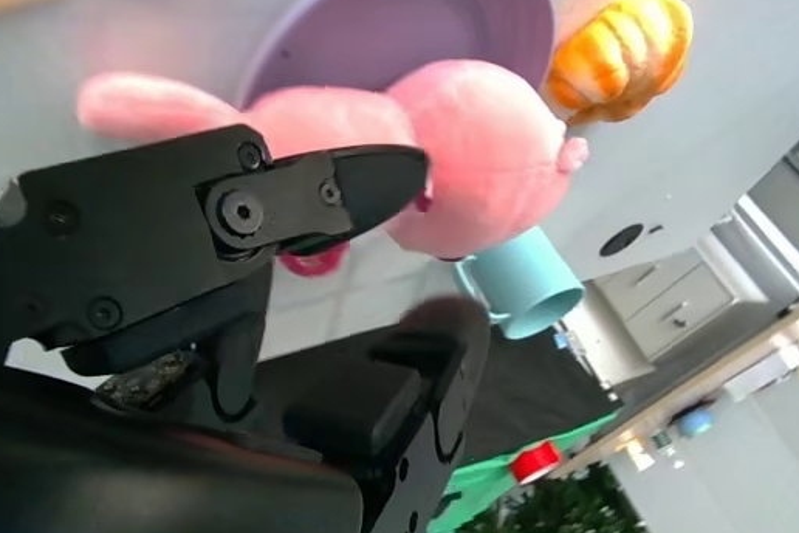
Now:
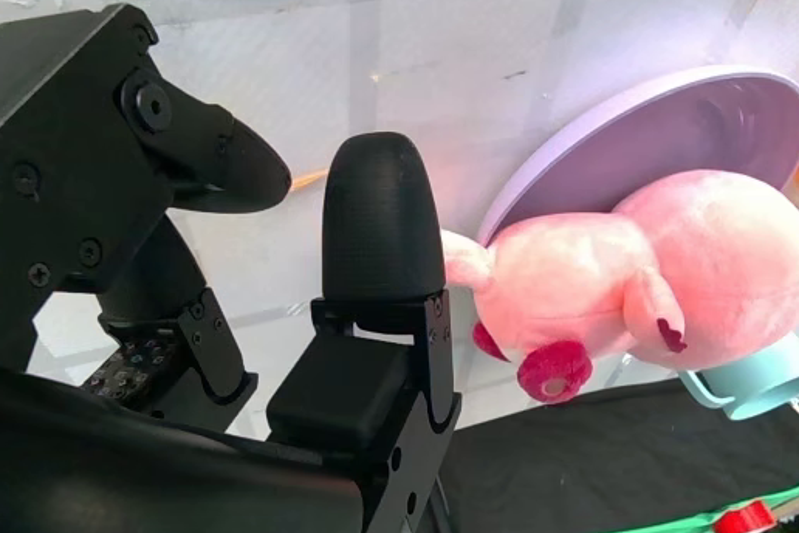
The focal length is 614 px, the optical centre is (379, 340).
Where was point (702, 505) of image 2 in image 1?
[501, 448]
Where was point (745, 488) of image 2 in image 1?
[536, 431]
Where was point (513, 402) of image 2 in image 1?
[308, 333]
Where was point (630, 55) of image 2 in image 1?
out of view
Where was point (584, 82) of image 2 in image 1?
out of view
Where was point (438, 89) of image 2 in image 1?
out of view
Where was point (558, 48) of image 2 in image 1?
out of view
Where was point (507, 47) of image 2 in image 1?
out of view
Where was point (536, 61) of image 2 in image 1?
out of view
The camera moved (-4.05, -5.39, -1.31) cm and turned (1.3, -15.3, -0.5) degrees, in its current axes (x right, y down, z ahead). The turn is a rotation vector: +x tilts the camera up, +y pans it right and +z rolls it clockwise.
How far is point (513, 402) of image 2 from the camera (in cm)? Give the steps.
In image 1: (308, 333)
Lens distortion: small
Without the rotation = (308, 333) rotated by (-1.3, 15.3, 0.5) degrees = (473, 347)
Disparity in y = 347 - 402 = -55 px
Pixels from centre = 347 - 340 = 7 px
Depth = (focal length * move down - pixels from centre * move ahead) / disparity = (614 * (-5.39) - 7 * (-1.31)) / (-55) = (-3309.46 - (-9.17)) / (-55) = -3300.29 / (-55) = 60.0 cm
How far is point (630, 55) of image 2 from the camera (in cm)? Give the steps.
In image 1: out of view, so can't triangulate
Estimated depth ~ 28.1 cm
